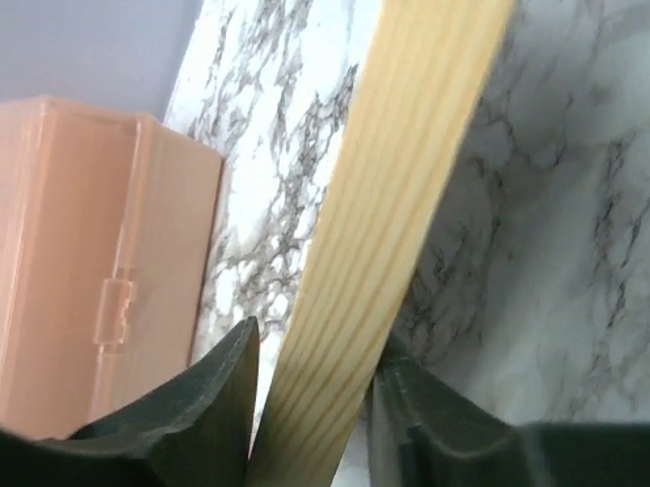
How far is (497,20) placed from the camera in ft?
0.265

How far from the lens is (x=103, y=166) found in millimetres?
531

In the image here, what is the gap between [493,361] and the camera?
38.0cm

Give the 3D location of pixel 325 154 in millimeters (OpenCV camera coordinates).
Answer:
(0, -90, 528)

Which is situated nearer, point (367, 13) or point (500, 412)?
point (500, 412)

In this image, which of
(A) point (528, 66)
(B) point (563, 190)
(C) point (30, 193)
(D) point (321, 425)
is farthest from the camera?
(C) point (30, 193)

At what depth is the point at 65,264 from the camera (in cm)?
51.7

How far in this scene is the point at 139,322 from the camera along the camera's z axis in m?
0.569

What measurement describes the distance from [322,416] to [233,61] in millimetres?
620

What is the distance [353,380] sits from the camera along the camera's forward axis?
4.12 inches

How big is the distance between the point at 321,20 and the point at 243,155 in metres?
0.173

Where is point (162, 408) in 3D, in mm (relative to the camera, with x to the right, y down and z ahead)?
(-27, 27, 83)

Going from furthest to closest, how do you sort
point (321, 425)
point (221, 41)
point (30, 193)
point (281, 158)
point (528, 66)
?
point (221, 41), point (281, 158), point (30, 193), point (528, 66), point (321, 425)

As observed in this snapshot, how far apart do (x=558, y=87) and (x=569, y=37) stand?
0.037m

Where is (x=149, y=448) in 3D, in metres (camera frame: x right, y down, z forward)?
(-0.021, 0.025, 0.061)

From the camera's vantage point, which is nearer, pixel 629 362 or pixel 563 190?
pixel 629 362

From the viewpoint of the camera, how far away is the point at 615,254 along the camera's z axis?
0.334m

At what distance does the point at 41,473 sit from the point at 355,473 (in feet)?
1.483

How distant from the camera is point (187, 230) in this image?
0.608 metres

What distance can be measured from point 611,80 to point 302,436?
34.9 centimetres

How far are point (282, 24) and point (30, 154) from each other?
11.93 inches

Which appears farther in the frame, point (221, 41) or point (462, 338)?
point (221, 41)

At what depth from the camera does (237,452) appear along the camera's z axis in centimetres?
10.7
